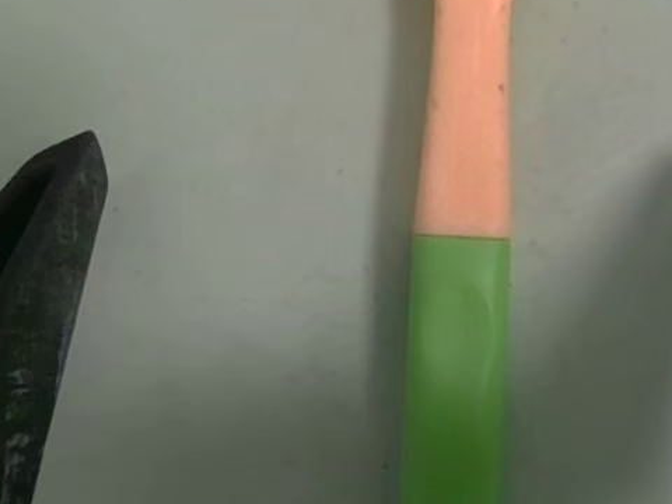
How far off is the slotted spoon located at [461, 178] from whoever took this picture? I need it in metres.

0.129

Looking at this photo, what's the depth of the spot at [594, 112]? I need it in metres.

0.141

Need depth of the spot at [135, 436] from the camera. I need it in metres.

0.144

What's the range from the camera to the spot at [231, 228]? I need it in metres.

0.144

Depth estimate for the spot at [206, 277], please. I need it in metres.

0.144

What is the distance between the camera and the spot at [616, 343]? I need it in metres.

0.140

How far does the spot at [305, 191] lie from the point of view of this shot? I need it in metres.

0.143

